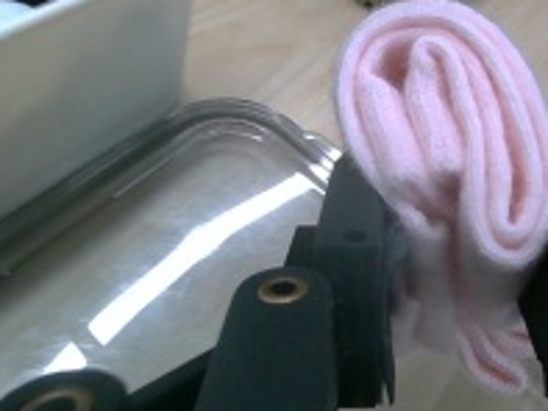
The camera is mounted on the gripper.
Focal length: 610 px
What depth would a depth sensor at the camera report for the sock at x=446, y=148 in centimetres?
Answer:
8 cm
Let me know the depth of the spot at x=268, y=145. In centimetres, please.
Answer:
22 cm
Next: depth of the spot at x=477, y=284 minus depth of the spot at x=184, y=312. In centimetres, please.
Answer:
-10 cm
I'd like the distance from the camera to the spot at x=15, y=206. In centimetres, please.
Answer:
19 cm
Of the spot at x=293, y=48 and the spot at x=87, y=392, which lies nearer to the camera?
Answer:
the spot at x=87, y=392
